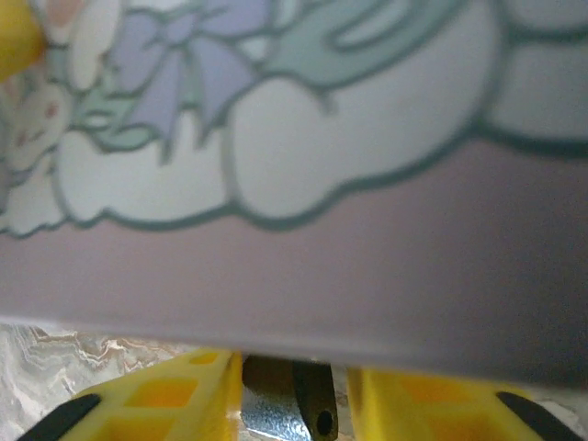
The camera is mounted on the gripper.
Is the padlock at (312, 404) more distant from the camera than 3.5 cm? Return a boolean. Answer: true
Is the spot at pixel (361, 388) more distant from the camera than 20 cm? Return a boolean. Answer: false
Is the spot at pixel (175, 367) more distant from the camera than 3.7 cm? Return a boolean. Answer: true
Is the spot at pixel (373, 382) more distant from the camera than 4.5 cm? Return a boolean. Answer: true
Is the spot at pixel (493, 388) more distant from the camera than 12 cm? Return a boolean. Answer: false
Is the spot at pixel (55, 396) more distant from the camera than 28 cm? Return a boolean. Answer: false
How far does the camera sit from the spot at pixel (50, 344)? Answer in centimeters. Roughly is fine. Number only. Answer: 17
